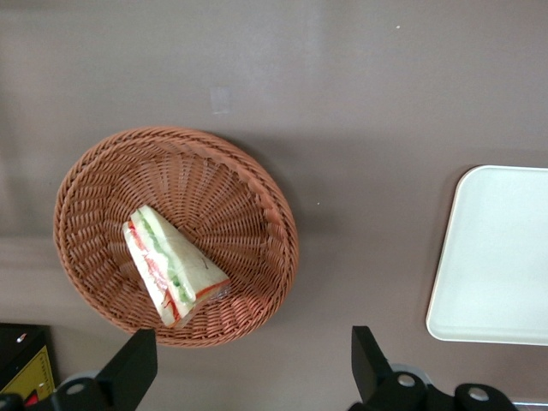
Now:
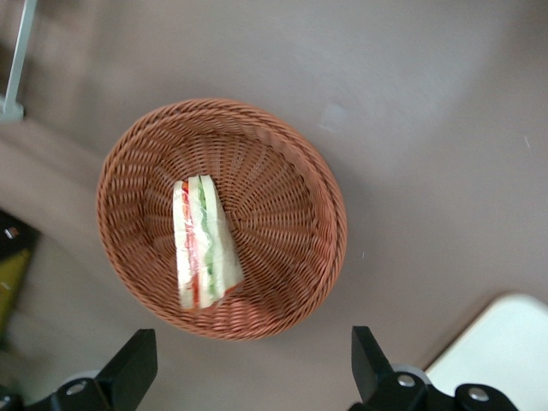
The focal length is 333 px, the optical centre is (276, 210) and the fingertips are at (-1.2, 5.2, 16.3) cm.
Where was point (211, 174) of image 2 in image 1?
[148, 202]
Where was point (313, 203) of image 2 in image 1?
[246, 181]
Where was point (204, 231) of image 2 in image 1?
[159, 253]
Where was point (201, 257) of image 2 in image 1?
[165, 275]
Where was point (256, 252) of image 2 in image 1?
[224, 249]
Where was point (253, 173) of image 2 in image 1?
[181, 183]
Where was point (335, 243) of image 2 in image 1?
[276, 206]
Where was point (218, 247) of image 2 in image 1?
[176, 259]
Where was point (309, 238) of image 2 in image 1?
[261, 213]
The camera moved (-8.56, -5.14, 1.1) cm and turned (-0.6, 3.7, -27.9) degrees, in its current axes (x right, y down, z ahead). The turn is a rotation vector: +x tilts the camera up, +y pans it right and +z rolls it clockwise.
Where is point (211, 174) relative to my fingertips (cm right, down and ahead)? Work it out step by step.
Match in image 1: (148, 202)
Lens distortion: small
Without the rotation = (148, 202) rotated by (0.6, -3.7, 27.9) degrees = (144, 133)
Parallax in x = 144 - 211 = -67 px
Pixels from centre = 144 - 276 = -132 px
Depth = (focal length * move right - pixels from centre * move ahead) / parallax = (333 * (-8.56) - (-132) * 1.1) / (-67) = (-2850.48 - (-145.2)) / (-67) = -2705.28 / (-67) = 40.4 cm
Right of the camera = (x - centre x) * depth / focal length = (211 - 276) * 40.4 / 333 = -7.9 cm
Down from the camera = (y - centre y) * depth / focal length = (174 - 210) * 40.4 / 333 = -4.4 cm
From the fingertips = (right, down, depth) - fingertips = (-7.9, -4.4, 40.4) - (-1.2, 5.2, 16.3) = (-6.7, -9.6, 24.1) cm
Between the fingers? no
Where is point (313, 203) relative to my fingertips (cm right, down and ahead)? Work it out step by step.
Match in image 1: (246, 181)
Lens distortion: small
Without the rotation = (246, 181) rotated by (0.6, -3.7, 27.9) degrees = (243, 162)
Parallax in x = 243 - 313 = -70 px
Pixels from centre = 243 - 276 = -33 px
Depth = (focal length * move right - pixels from centre * move ahead) / parallax = (333 * (-8.56) - (-33) * 1.1) / (-70) = (-2850.48 - (-36.3)) / (-70) = -2814.18 / (-70) = 40.2 cm
Right of the camera = (x - centre x) * depth / focal length = (313 - 276) * 40.2 / 333 = 4.5 cm
Down from the camera = (y - centre y) * depth / focal length = (203 - 210) * 40.2 / 333 = -0.8 cm
From the fingertips = (right, down, depth) - fingertips = (4.5, -0.8, 40.2) - (-1.2, 5.2, 16.3) = (5.7, -6.0, 23.9) cm
Between the fingers? no
